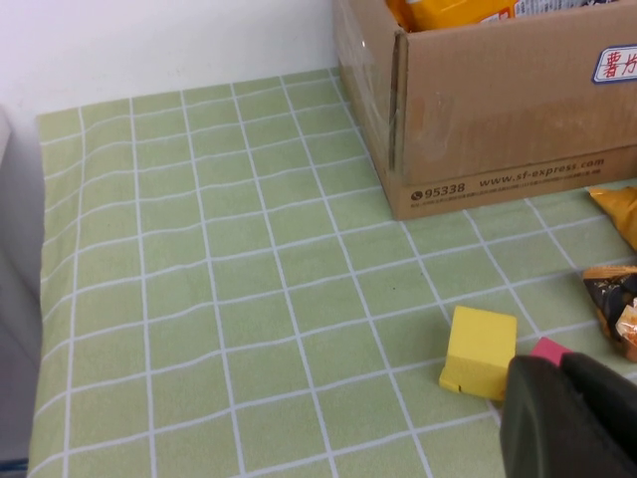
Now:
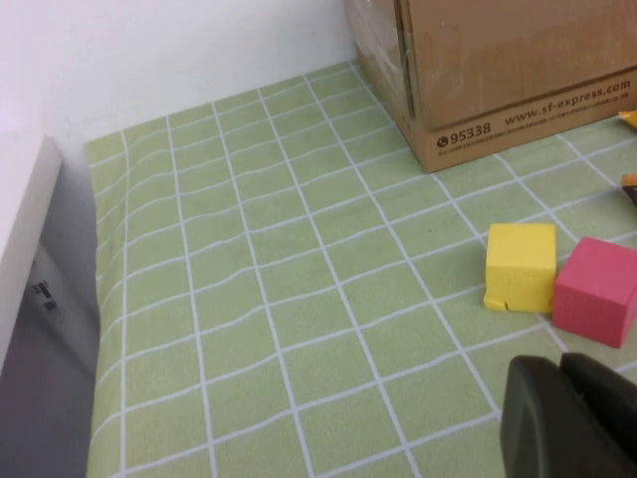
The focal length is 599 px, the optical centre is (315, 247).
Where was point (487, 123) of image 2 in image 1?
[462, 184]
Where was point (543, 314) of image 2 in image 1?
[493, 401]
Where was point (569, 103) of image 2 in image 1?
[543, 173]
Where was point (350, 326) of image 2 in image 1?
[306, 386]
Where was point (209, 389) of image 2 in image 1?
[157, 439]
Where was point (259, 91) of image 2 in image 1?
[232, 86]
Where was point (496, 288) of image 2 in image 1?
[453, 373]
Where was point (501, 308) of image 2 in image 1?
[454, 389]
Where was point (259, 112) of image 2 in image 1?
[230, 112]
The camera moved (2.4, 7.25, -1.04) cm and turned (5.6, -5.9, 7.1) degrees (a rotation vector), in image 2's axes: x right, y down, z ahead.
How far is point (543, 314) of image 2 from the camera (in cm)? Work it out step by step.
Match in image 1: (493, 401)
Lens distortion: small
With the camera's turn undone = (493, 401) rotated by (-5.6, 5.9, -7.1) degrees = (592, 443)
Parallax in y = 443 - 314 = 129 px
Pixels from centre = 443 - 247 = 196 px
Depth = (focal length * move down - pixels from centre * move ahead) / parallax = (599 * 7.25 - 196 * (-1.04)) / 129 = (4342.75 - (-203.84)) / 129 = 4546.59 / 129 = 35.2 cm
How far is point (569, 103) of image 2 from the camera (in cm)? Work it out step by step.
Match in image 1: (543, 173)
Lens distortion: small
With the camera's turn undone = (543, 173) rotated by (-5.6, 5.9, -7.1) degrees = (606, 197)
Parallax in y = 197 - 103 = 94 px
Pixels from centre = 197 - 247 = -50 px
Depth = (focal length * move down - pixels from centre * move ahead) / parallax = (599 * 7.25 - (-50) * (-1.04)) / 94 = (4342.75 - 52) / 94 = 4290.75 / 94 = 45.6 cm
